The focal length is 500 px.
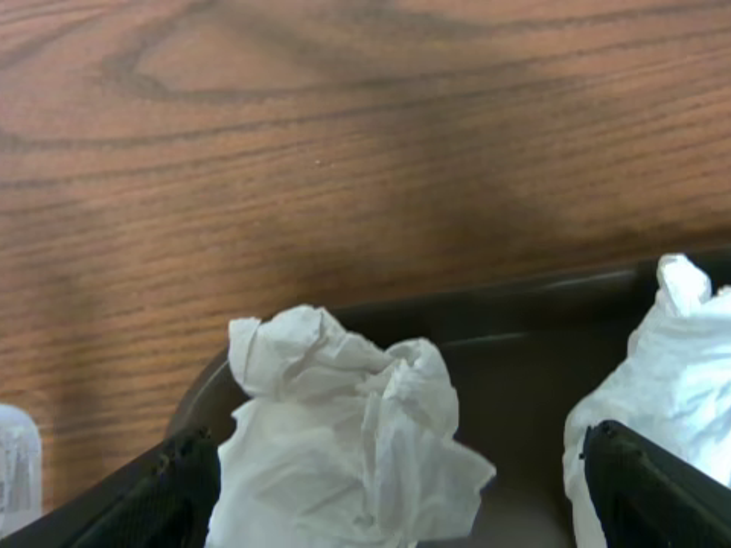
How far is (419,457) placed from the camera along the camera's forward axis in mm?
119

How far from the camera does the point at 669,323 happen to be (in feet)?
0.38

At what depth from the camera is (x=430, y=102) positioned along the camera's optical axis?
0.19 meters

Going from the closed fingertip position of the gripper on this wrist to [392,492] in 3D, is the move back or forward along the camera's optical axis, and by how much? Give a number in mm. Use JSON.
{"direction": "forward", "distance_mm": 21}

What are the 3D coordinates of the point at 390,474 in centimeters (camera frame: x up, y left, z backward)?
(-4.7, -0.6, -11.6)

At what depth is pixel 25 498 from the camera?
0.15 metres

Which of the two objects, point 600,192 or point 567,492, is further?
point 600,192

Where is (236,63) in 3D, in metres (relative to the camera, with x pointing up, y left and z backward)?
(0.089, 0.054, -0.212)

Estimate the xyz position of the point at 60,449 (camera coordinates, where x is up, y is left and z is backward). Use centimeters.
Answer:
(-5.8, 10.1, -17.0)

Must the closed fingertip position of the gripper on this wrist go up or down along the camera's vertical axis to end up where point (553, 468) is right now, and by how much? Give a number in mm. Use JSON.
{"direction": "down", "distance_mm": 22}

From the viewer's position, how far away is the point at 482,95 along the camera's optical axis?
185 millimetres

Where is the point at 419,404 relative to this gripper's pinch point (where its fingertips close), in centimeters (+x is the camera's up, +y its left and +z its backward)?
(0.1, -0.9, -3.0)

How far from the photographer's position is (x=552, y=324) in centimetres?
15.0

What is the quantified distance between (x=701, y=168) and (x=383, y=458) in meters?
0.14

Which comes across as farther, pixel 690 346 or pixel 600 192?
pixel 600 192

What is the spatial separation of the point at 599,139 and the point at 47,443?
0.710ft

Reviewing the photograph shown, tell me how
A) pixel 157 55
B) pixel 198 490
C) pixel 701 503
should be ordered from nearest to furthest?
pixel 701 503 → pixel 198 490 → pixel 157 55

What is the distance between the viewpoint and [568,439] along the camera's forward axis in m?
0.12

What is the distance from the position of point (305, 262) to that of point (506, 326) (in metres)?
0.07

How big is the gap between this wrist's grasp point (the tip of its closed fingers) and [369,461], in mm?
26

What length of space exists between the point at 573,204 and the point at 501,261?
0.03 meters

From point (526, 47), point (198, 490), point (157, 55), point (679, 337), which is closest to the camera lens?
point (198, 490)

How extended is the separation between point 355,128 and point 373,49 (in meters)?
0.04

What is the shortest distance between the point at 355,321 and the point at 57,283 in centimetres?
12.0

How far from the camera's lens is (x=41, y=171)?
0.21m

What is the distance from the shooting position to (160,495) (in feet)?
0.26

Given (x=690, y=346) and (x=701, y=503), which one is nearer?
(x=701, y=503)
